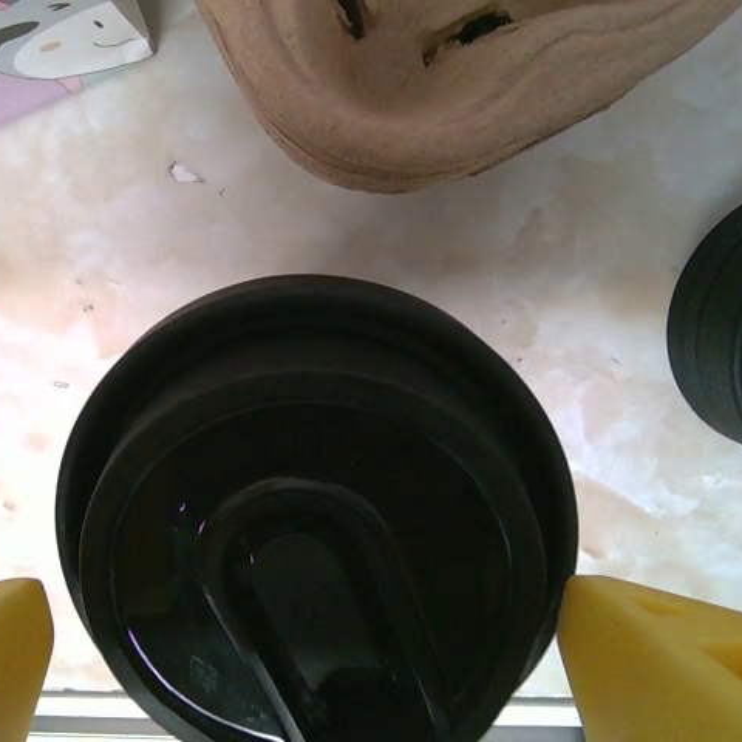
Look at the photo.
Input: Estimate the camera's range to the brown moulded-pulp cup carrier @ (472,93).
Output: roughly 0.112m
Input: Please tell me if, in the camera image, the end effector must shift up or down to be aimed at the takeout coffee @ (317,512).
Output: up
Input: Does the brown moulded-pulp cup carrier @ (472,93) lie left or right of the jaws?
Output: right
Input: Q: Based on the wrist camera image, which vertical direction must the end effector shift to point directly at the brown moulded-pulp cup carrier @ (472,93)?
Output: up
